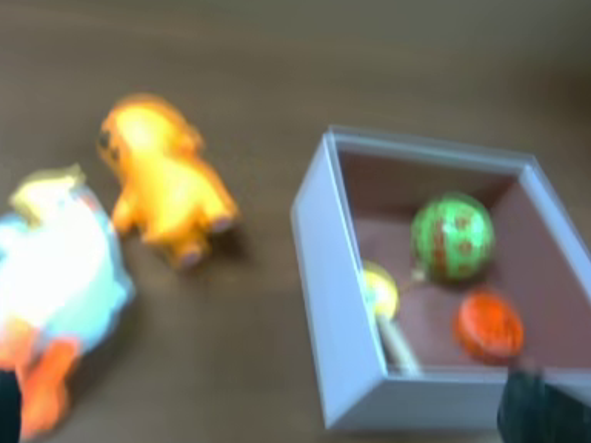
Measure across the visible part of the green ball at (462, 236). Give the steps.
Physical size ≈ 6.3 cm
Opposite edges: (411, 236), (493, 236)
Apparent size = 493 - 411 = 82 px
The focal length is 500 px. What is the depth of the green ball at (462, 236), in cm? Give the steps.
Depth = focal length × physical size / apparent size = 500 × 6.3 / 82 = 38.4 cm
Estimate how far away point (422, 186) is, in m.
0.426
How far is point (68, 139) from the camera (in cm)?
45.2
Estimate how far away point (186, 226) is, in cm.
34.8
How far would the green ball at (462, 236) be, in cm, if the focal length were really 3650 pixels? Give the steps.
Depth = focal length × physical size / apparent size = 3650 × 6.3 / 82 = 280.4 cm
